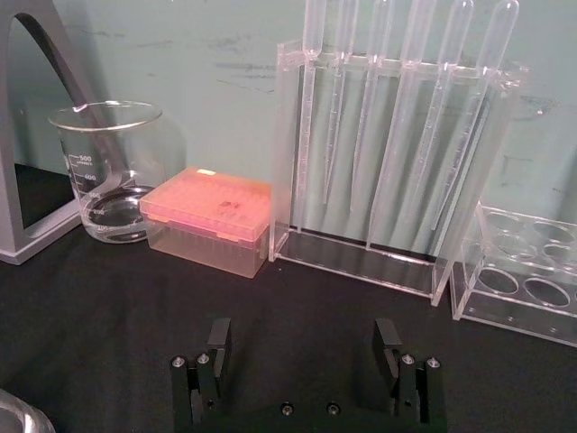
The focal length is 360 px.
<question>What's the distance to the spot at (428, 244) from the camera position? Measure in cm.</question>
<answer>35.0 cm</answer>
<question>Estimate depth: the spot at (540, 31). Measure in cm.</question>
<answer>24.4 cm</answer>
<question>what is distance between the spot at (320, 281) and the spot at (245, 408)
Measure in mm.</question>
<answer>129 mm</answer>
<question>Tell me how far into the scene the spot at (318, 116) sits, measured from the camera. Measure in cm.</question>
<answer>31.8 cm</answer>
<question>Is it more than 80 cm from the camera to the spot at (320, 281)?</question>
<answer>No</answer>
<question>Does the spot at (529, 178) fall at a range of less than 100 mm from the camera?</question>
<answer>No</answer>
